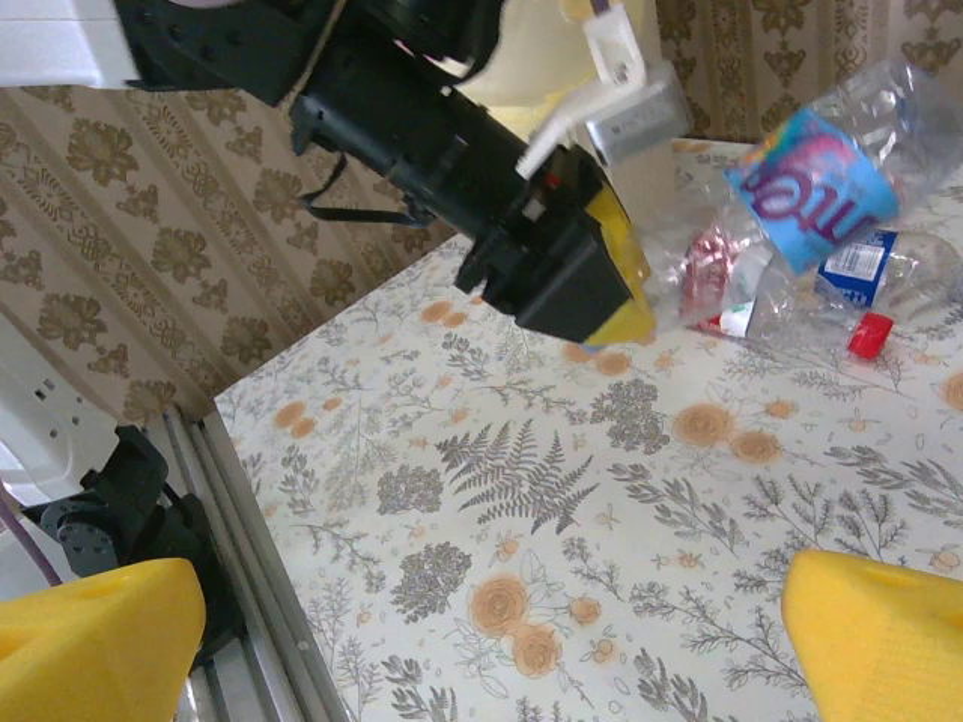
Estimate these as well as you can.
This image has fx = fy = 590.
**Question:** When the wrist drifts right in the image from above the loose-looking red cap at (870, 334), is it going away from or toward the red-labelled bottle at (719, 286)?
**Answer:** away from

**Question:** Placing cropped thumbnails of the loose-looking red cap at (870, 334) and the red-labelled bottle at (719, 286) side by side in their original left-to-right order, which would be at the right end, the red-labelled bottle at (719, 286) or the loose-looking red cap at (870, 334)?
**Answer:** the loose-looking red cap

